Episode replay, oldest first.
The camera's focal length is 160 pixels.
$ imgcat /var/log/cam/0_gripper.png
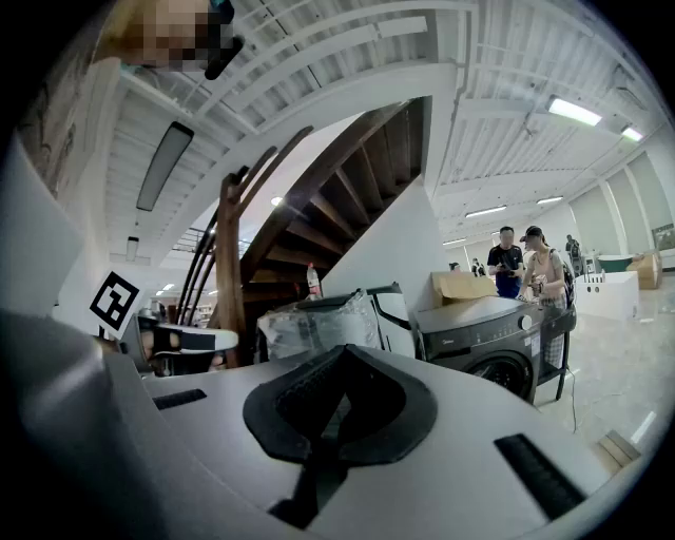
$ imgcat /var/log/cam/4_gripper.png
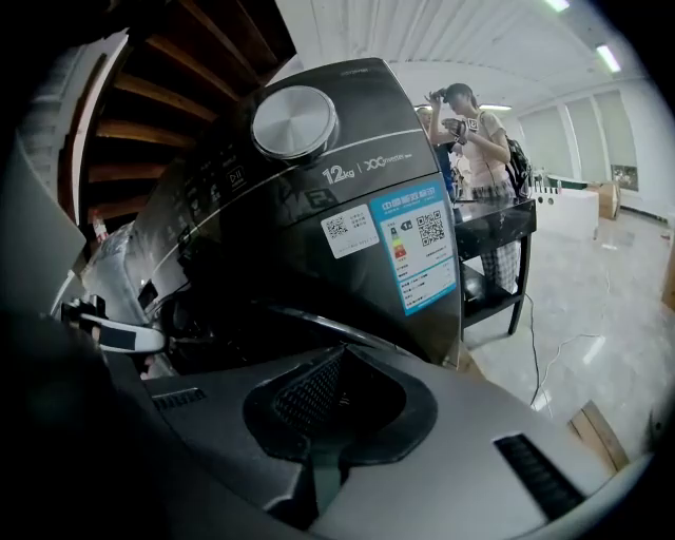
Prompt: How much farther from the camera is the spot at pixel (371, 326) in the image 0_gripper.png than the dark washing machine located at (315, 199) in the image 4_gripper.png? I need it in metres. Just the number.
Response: 0.75

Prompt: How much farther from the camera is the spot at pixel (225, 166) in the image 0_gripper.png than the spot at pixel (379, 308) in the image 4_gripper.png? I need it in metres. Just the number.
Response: 0.94

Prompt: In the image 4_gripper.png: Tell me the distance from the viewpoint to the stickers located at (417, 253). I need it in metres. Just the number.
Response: 0.13

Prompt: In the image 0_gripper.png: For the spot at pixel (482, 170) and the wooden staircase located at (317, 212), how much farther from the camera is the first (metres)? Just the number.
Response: 0.67

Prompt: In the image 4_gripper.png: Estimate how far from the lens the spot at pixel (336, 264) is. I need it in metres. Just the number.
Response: 0.13

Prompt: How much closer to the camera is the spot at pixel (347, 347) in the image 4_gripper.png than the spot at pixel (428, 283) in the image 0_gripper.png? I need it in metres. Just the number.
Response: 1.77

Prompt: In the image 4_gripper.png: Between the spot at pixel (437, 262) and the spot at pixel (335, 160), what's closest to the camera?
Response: spot at pixel (335, 160)

